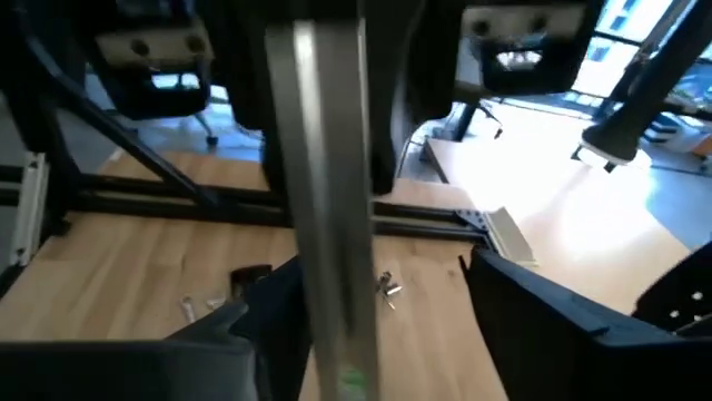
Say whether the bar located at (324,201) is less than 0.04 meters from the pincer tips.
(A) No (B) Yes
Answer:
A
